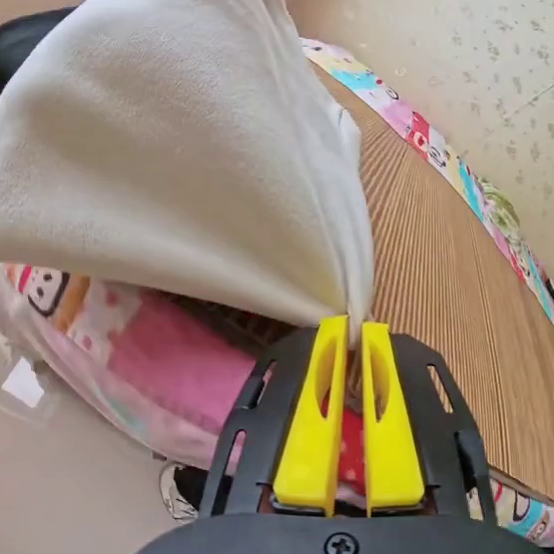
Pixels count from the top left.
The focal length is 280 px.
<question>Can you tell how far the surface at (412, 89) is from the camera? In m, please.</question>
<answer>1.221 m</answer>
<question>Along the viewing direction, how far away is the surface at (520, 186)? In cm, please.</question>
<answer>113.6 cm</answer>
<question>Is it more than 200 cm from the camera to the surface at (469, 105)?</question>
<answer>No</answer>
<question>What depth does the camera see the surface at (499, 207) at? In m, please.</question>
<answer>1.069 m</answer>
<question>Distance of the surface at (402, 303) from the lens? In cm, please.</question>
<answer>30.6 cm</answer>
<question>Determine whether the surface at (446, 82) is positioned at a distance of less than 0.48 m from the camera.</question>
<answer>No</answer>
